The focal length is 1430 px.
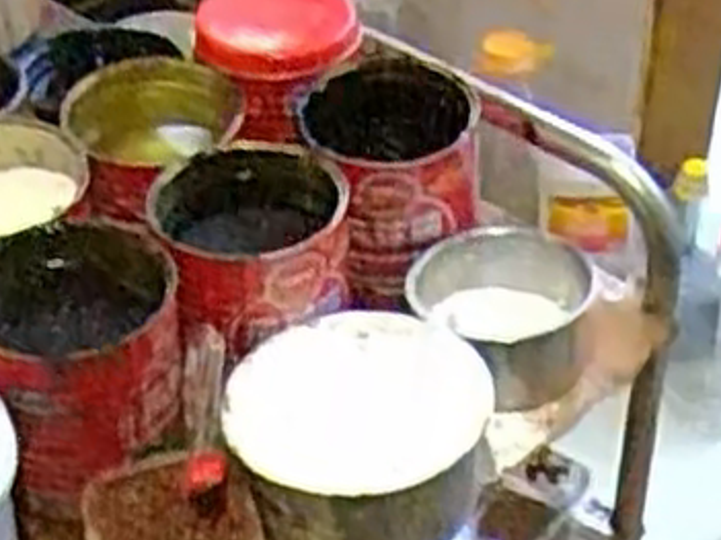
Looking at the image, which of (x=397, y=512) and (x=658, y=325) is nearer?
(x=397, y=512)

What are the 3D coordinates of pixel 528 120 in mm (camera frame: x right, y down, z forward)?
(141, -125, 1187)

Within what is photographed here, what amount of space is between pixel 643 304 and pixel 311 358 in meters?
0.30

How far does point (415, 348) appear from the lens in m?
1.05

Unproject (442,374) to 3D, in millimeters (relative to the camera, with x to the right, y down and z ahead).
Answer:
(60, 76, 1031)

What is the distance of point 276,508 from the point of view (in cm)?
101.0

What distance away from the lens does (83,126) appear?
1123 mm

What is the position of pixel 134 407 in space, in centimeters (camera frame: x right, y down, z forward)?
(-16.1, 9.9, 102.6)

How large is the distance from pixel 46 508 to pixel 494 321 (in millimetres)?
386

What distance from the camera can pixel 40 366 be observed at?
0.97m

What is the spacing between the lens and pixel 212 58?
118.9cm

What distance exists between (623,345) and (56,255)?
1.569ft

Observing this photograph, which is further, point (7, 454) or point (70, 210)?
point (70, 210)

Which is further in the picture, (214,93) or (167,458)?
(214,93)

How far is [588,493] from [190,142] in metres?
0.53

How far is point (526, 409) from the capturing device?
44.28 inches

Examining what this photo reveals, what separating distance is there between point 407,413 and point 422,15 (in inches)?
40.14

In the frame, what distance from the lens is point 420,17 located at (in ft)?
6.34

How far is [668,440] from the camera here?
201.7cm

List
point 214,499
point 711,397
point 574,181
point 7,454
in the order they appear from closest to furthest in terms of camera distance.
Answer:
1. point 7,454
2. point 214,499
3. point 574,181
4. point 711,397

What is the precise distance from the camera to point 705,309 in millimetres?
1962

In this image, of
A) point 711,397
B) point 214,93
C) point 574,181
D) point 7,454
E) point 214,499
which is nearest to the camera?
point 7,454

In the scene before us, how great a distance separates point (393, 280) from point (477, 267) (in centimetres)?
8.0
